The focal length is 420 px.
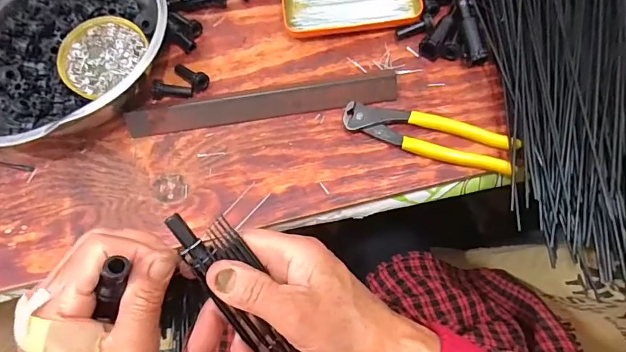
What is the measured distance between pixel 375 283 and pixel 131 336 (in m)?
0.390

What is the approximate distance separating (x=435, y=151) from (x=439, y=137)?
2.5 cm

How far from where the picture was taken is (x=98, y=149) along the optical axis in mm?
426

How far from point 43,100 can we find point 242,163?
0.682 ft

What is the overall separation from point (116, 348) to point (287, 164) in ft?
0.712

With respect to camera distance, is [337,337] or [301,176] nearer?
[337,337]

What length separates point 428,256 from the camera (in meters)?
0.583

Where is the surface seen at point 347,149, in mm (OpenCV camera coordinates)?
(35, -26, 406)

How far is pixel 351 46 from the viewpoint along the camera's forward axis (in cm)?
44.5

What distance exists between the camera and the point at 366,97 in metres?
0.417

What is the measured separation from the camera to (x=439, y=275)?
56.3cm

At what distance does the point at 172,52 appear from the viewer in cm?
45.3

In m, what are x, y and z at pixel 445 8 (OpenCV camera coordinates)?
(0.143, -0.180, 0.441)

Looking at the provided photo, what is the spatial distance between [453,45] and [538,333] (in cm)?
33.7

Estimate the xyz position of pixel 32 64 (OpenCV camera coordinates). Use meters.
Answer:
(-0.285, -0.114, 0.435)

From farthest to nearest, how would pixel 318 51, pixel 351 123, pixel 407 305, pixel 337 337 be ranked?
pixel 407 305, pixel 318 51, pixel 351 123, pixel 337 337

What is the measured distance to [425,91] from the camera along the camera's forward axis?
419mm

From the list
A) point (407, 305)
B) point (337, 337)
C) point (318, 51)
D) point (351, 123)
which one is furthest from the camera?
point (407, 305)

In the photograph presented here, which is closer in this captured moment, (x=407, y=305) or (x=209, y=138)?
(x=209, y=138)

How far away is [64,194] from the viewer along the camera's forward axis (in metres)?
0.415

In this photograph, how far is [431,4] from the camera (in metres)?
0.429

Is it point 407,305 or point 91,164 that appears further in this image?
point 407,305

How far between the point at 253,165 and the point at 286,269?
165 mm
